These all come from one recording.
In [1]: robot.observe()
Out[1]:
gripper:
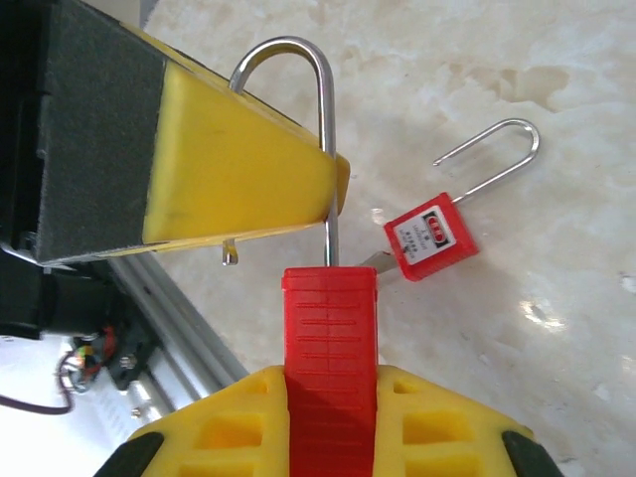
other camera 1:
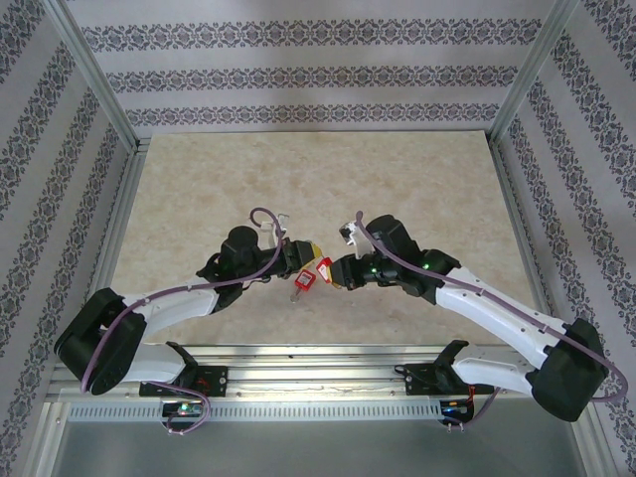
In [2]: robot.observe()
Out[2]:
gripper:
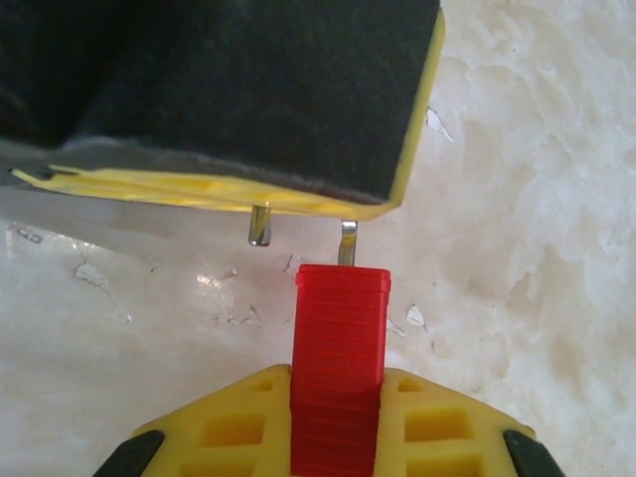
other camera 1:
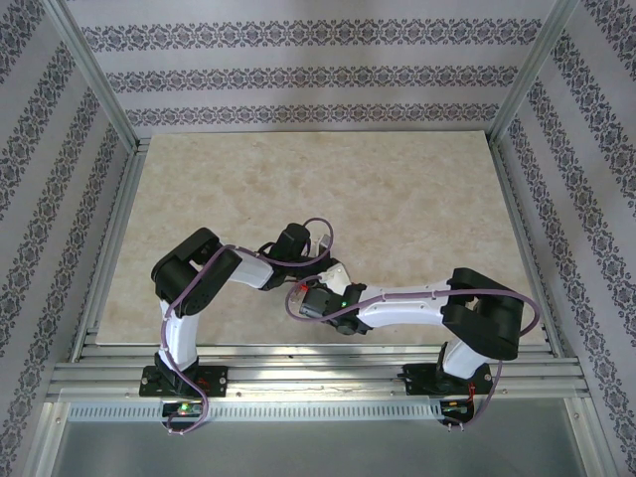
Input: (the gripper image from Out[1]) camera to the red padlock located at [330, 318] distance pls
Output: approx. 8.4 cm
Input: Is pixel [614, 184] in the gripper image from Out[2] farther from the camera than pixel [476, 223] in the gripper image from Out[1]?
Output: no
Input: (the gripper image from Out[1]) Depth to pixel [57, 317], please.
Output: approx. 37.5 cm
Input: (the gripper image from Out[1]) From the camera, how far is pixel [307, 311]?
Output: approx. 8.5 cm
